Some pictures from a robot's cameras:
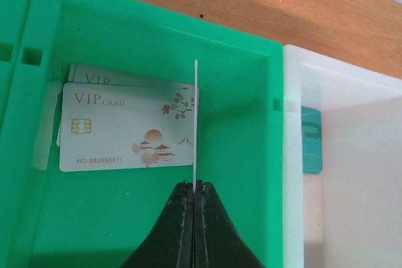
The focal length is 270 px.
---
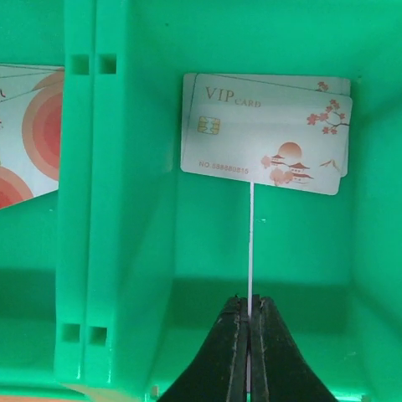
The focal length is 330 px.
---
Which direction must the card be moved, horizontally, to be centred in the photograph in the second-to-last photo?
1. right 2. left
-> 1. right
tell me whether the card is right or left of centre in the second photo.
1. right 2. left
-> 1. right
